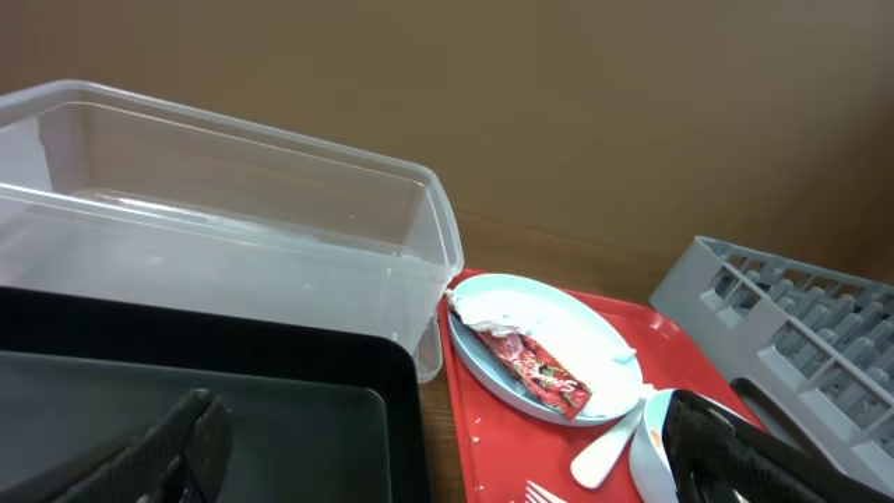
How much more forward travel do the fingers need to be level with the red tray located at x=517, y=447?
Approx. 0.153 metres.

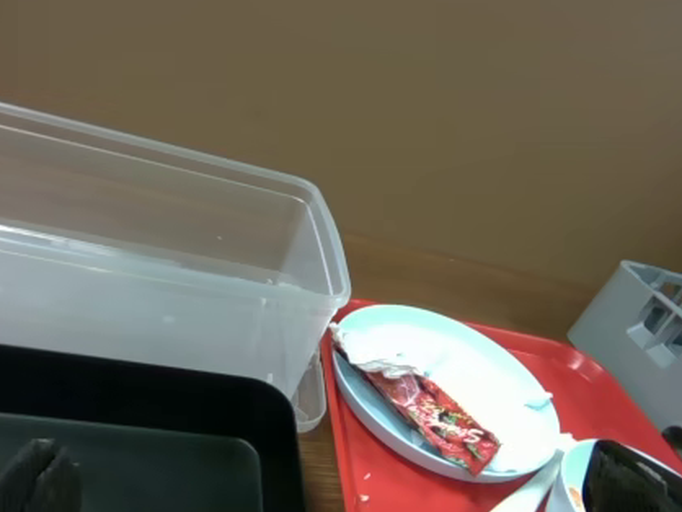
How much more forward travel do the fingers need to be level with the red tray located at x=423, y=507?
Approx. 0.155 metres.

